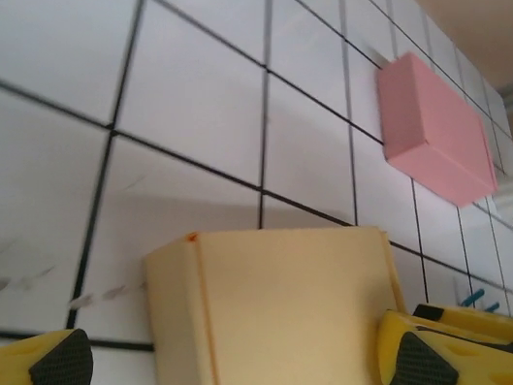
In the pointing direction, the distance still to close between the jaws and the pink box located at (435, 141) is 26.9 cm.
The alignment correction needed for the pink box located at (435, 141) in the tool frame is 17.6 cm to the right and 2.6 cm down.
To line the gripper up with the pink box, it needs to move 17.6 cm to the right.
